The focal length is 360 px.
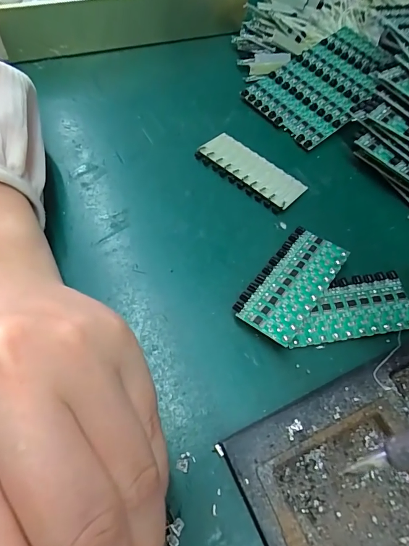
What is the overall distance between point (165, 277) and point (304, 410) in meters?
0.106

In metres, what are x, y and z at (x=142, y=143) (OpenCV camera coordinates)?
(-0.048, -0.099, 0.273)

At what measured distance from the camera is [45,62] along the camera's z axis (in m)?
0.318

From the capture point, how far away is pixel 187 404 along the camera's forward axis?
183mm

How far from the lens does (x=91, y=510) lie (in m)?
0.086

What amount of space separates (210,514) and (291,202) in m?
0.191

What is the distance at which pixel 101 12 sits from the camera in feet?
0.982

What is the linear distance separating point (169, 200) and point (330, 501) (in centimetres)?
19.3

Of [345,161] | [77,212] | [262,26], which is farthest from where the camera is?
[262,26]

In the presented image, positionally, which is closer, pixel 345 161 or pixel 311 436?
pixel 311 436

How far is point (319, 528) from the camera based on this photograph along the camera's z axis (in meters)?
0.158

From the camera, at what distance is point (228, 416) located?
18.2 cm

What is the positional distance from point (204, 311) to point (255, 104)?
18.7cm

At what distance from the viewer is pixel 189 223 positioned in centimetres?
23.7

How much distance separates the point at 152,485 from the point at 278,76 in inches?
12.41

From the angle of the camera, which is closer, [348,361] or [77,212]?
[348,361]

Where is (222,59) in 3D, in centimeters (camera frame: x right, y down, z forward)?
(1.7, -20.3, 33.9)

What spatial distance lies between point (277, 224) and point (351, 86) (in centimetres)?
15.7

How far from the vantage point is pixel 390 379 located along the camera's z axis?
182 millimetres

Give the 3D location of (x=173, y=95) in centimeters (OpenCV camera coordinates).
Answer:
(-2.7, -15.3, 30.7)

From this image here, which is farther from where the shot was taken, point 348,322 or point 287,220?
point 287,220

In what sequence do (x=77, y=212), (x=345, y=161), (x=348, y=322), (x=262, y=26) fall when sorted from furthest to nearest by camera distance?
(x=262, y=26) → (x=345, y=161) → (x=77, y=212) → (x=348, y=322)

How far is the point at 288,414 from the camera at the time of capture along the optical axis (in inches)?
6.83
